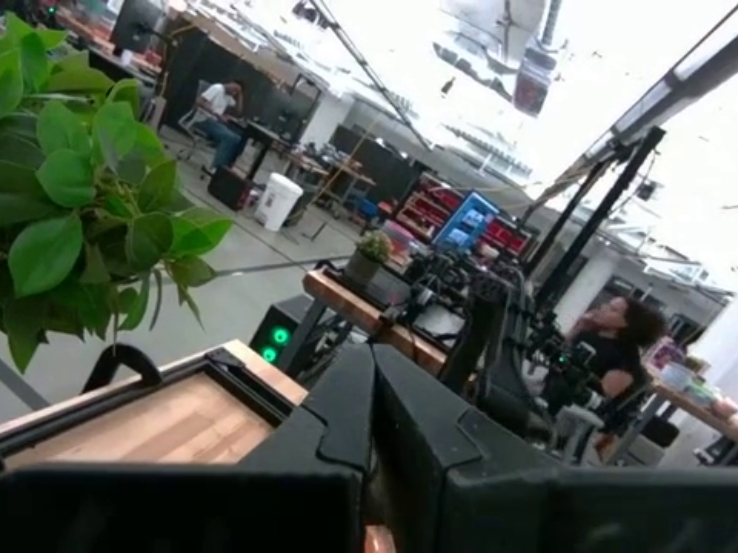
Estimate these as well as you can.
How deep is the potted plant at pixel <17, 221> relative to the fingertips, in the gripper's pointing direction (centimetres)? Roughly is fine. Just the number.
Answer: 11
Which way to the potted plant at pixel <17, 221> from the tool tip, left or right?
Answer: left
